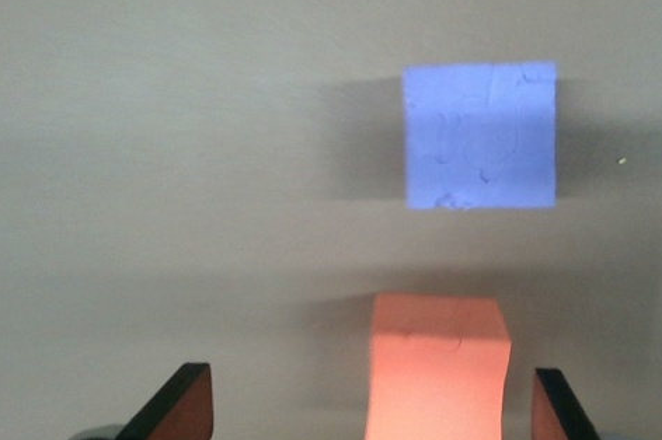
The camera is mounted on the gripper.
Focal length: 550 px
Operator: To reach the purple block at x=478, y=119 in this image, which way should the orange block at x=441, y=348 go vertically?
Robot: Up.
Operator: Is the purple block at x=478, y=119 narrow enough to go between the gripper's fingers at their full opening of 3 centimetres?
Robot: Nope.
